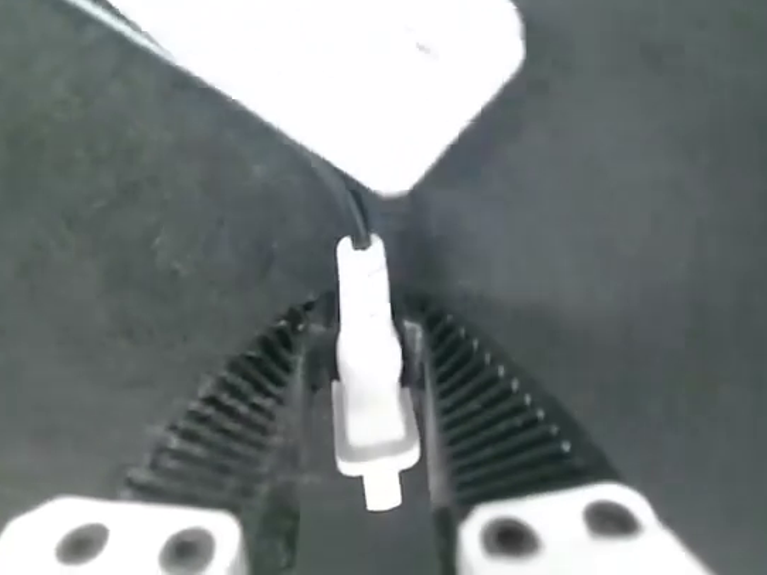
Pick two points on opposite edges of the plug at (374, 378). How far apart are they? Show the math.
Real size ≈ 5.0 cm
Opposite edges: (368, 247), (380, 510)
Size in the image = √((380 - 368)² + (510 - 247)²) = 263 px
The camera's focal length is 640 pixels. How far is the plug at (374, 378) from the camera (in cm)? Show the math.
Depth = focal length · real size / size in the image = 640 · 5.0 / 263 = 12.2 cm
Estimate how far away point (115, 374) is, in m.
0.13
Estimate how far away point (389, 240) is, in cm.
12.3
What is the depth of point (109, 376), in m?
0.13
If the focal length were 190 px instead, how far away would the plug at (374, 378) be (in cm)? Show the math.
Depth = focal length · real size / size in the image = 190 · 5.0 / 263 = 3.6 cm
